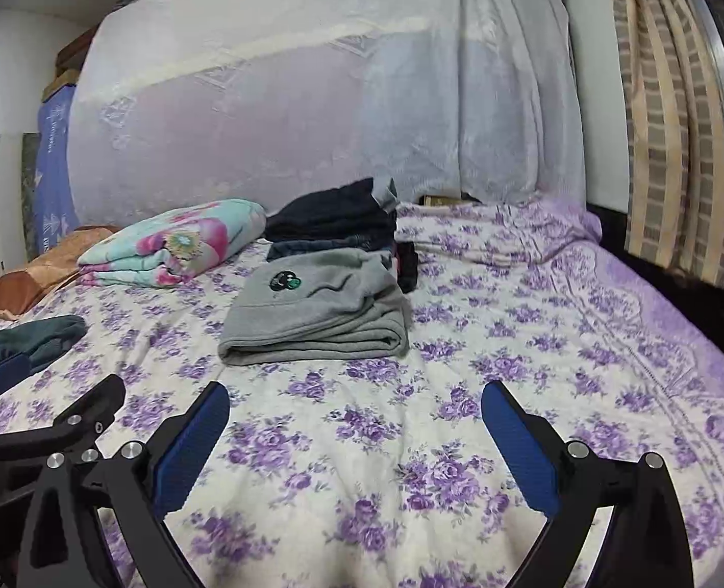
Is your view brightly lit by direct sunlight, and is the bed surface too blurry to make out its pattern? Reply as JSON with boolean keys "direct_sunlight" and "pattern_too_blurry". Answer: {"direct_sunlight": false, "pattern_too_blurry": false}
Say how far the flowered bedspread @ [507, 357] is from the folded floral blanket @ [176, 242]. Write numbers in words. Answer: sixty-three centimetres
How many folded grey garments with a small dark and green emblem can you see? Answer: One
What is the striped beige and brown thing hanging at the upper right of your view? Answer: A curtain
